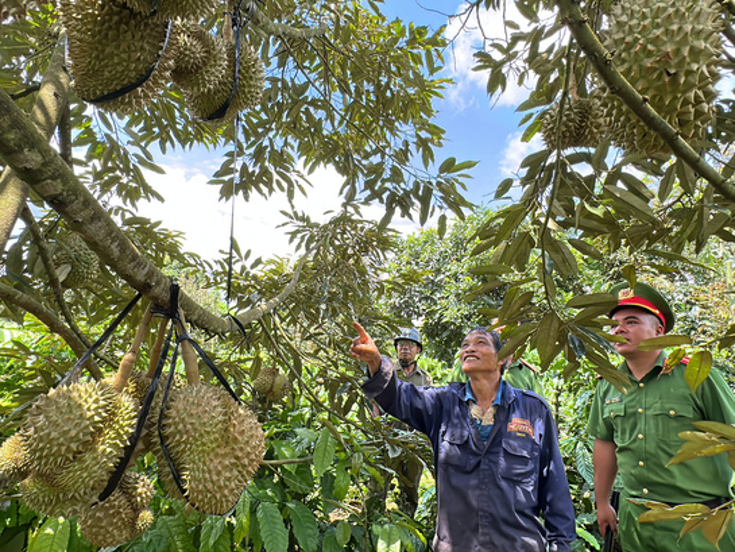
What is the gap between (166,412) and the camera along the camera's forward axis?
103 centimetres

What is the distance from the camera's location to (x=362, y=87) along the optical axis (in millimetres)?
2614

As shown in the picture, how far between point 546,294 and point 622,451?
6.63 ft

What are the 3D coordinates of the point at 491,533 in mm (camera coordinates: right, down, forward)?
(601, 1245, 2191)

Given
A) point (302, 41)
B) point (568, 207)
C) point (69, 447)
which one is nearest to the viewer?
point (69, 447)

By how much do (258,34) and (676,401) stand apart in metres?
2.83

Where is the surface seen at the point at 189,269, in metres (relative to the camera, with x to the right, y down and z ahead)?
(-1.21, -0.05, 3.11)

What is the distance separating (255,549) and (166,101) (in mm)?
2322

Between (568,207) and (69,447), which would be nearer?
(69,447)

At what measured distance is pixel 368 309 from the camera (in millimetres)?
3420

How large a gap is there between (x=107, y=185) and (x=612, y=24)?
8.64 feet

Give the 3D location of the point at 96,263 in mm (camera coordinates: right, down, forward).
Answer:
(-1379, -62, 2324)

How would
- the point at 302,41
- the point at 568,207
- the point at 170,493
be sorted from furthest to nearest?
the point at 302,41, the point at 568,207, the point at 170,493

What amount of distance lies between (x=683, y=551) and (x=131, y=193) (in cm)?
347

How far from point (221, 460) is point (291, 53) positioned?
6.24ft

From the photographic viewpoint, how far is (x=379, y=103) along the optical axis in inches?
112

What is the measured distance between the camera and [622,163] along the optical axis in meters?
1.28

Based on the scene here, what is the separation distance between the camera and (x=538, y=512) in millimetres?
2479

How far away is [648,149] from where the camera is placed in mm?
963

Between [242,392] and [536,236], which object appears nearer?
[536,236]

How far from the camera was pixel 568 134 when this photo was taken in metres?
1.35

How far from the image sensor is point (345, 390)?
7.54 feet

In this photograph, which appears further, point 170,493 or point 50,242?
point 50,242
